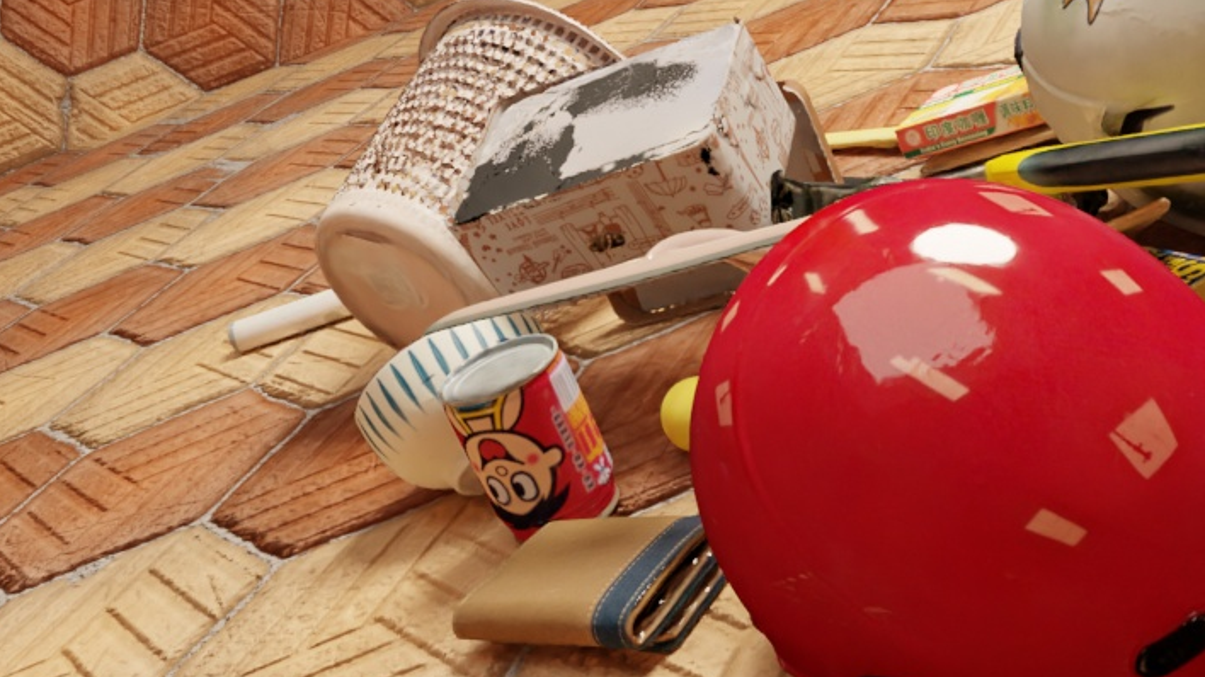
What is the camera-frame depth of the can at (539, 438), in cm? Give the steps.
Edges: (500, 342), (581, 518)
True span across the view ≈ 10.0 cm
Apparent span = √((581 - 500)² + (518 - 342)²) = 194 px
Focal length ≈ 1560 px
Depth = focal length · true span / apparent span = 1560 · 10.0 / 194 = 80.4 cm
